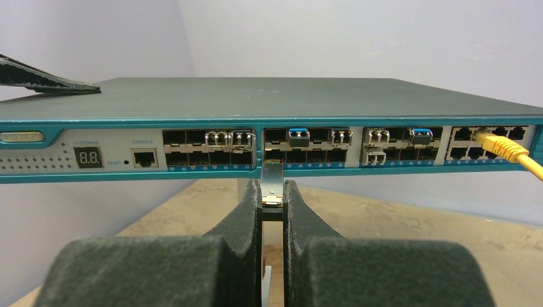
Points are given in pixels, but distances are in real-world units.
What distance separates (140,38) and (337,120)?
62.9 cm

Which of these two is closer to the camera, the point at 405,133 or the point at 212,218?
the point at 405,133

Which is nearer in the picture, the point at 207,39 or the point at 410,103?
the point at 410,103

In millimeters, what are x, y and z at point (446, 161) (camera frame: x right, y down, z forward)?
(125, 3, 202)

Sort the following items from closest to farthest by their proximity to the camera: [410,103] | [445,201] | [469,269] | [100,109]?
1. [469,269]
2. [100,109]
3. [410,103]
4. [445,201]

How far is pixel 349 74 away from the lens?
1.910 ft

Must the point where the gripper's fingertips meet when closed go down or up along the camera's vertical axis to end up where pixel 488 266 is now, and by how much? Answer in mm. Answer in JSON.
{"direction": "down", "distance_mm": 141}

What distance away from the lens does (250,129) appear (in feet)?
0.582

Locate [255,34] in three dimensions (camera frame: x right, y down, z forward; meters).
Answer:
(-0.051, -0.292, 0.657)

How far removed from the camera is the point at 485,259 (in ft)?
1.417

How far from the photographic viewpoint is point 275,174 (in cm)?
15.4

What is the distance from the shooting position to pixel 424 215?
0.547 metres

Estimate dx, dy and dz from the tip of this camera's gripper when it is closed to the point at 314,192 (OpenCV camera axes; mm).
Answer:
(95, 59, 529)

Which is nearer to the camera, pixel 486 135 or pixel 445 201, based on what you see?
pixel 486 135

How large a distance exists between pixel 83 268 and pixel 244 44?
28.06 inches

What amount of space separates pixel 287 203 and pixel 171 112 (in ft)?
0.380

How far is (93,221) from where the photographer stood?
58.7 centimetres

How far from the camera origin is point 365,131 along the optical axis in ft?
0.605

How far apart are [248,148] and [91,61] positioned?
0.549m

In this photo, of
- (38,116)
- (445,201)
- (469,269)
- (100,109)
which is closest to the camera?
(469,269)

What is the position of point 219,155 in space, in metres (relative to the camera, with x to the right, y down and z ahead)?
(-0.038, -0.001, 0.184)

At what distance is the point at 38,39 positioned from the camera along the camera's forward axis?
1.568 ft

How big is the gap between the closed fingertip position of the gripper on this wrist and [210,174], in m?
0.059

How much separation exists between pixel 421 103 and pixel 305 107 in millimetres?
105

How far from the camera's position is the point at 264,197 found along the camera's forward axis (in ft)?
0.407

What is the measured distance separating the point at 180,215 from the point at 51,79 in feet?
1.506

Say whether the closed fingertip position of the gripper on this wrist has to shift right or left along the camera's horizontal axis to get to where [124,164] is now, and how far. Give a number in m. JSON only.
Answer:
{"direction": "left", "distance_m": 0.098}
